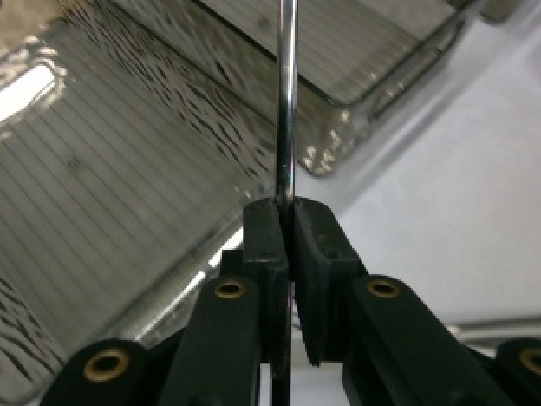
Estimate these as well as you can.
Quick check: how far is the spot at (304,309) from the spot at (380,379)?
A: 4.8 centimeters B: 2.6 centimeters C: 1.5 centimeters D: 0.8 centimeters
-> B
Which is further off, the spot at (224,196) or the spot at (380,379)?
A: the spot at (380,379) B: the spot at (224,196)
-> B
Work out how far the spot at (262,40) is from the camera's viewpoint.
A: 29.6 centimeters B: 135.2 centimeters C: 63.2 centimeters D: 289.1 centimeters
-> A
